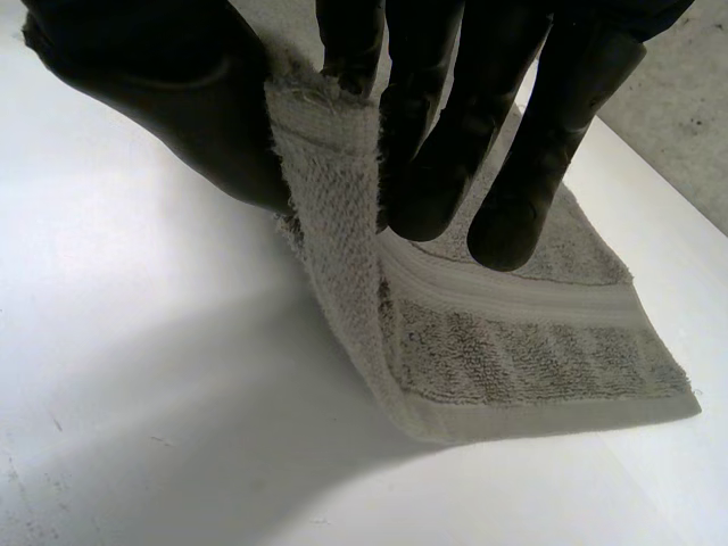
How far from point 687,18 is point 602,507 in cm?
64.3

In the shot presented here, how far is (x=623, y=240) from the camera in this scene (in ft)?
1.610

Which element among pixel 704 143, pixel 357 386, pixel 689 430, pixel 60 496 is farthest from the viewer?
pixel 704 143

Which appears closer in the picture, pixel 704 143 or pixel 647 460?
pixel 647 460

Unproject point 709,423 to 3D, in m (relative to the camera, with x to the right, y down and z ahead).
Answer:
(0.284, 0.126, 0.361)

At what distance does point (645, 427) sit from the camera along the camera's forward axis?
0.331 meters

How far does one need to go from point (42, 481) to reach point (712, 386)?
0.491m

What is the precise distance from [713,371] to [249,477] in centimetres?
42.2

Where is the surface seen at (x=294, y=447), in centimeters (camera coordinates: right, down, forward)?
(-3.5, 9.4, 23.5)

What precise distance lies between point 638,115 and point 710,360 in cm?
40.5

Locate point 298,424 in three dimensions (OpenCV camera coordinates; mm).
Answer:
(-33, 84, 242)

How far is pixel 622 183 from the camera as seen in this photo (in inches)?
23.01

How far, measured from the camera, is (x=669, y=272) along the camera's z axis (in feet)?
1.608

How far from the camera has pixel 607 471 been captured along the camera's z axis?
29.9cm

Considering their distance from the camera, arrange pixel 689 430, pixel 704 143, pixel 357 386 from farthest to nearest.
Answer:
pixel 704 143
pixel 689 430
pixel 357 386

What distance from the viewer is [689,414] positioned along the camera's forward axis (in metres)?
0.358

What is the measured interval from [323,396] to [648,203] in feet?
1.768

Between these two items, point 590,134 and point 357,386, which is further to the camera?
point 590,134

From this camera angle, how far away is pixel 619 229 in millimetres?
503

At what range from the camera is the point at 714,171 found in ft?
2.006

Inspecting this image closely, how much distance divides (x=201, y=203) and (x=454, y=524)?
9.67 inches

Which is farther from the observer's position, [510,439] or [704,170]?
[704,170]

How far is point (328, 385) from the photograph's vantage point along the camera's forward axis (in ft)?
0.851
